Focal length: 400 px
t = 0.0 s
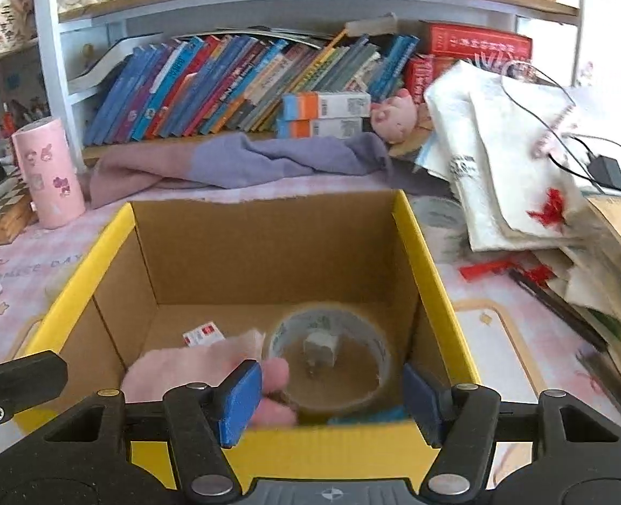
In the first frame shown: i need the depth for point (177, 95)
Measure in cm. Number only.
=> 66.6
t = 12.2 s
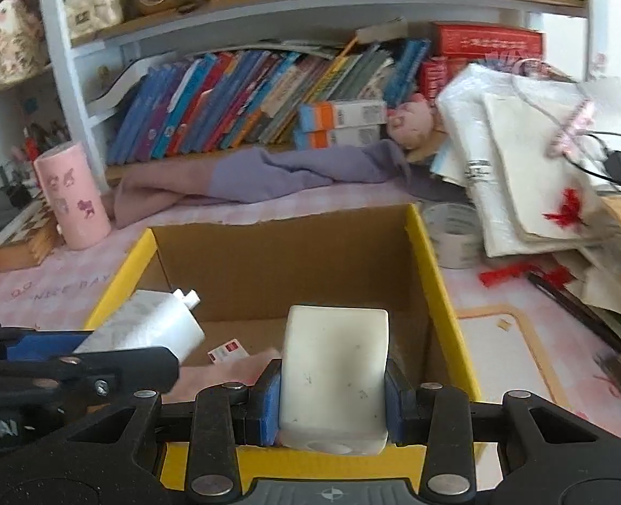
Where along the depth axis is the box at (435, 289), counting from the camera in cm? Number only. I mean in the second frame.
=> 23.5
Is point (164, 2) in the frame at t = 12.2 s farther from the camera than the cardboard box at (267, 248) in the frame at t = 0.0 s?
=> Yes
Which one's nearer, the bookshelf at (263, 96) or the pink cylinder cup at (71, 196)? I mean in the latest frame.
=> pink cylinder cup
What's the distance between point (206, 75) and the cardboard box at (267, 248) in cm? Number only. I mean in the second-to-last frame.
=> 46.4
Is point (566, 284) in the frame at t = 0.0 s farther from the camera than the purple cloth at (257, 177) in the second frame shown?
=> No
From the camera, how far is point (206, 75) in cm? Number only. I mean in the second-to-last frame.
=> 65.1
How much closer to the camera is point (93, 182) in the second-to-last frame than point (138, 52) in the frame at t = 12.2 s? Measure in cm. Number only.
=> 22.3
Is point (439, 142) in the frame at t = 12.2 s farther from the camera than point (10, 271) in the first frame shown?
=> Yes
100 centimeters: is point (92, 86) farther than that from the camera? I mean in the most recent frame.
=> No
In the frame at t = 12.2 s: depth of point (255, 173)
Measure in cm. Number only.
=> 60.7
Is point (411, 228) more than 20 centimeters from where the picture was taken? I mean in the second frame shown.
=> Yes
